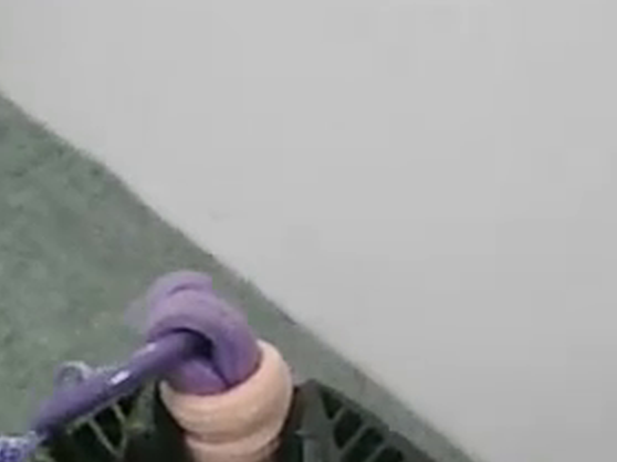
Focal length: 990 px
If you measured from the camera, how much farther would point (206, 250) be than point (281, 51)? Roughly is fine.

73 mm

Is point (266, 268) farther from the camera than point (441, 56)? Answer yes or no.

yes

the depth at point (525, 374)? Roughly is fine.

489 mm

